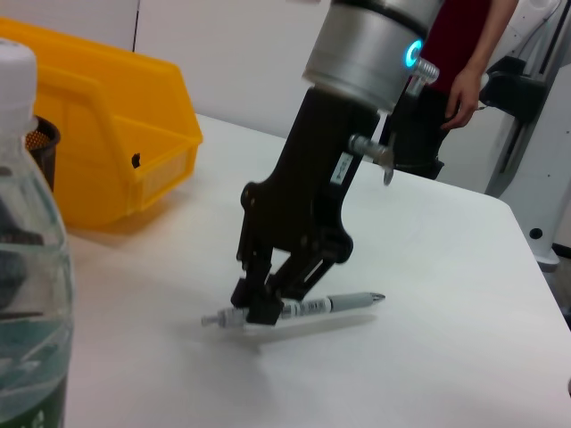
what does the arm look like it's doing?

gripping or picking up a pen

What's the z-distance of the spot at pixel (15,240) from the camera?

14.4 cm

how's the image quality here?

bright but a bit soft and grainy

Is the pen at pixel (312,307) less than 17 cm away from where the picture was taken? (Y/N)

N

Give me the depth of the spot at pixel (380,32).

26.1 cm

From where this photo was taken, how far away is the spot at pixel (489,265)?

54.3 cm

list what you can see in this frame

A robot arm with a black gripper, a pen, a yellow bin, a clear plastic bottle, a dark mesh cup, a white table and part of a person.

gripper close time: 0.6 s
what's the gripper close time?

The gripper close time is 0.6 s.

